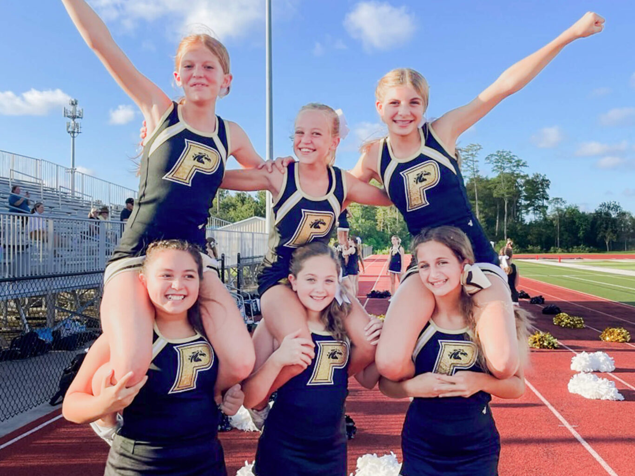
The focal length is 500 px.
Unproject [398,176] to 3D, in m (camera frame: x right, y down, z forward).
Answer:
(0.43, -0.33, 2.64)

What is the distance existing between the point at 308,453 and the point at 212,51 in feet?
6.73

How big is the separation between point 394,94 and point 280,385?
1599 millimetres

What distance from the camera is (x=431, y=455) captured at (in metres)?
2.39

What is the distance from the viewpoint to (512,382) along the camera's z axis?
246 centimetres

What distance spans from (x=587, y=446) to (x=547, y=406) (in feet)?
4.04

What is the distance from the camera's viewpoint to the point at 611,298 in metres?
18.4

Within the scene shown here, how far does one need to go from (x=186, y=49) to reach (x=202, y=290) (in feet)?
4.07

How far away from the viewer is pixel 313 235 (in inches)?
107

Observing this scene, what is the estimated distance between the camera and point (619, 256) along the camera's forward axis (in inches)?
2303

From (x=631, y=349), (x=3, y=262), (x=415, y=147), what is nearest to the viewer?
(x=415, y=147)

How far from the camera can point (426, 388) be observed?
7.77 feet

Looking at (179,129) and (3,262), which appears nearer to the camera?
(179,129)

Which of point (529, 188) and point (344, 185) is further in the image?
point (529, 188)

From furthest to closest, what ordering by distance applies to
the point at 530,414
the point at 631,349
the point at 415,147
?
the point at 631,349
the point at 530,414
the point at 415,147

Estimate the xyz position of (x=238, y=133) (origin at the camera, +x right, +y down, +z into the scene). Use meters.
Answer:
(-0.44, -0.59, 2.78)

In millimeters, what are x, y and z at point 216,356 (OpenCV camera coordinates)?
(-469, 552, 2303)

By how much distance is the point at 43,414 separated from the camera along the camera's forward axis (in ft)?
18.5

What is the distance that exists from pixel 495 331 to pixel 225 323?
124cm

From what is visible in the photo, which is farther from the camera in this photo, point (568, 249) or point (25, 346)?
point (568, 249)

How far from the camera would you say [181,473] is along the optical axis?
213cm

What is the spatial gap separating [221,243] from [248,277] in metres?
4.79

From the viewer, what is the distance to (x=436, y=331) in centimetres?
244
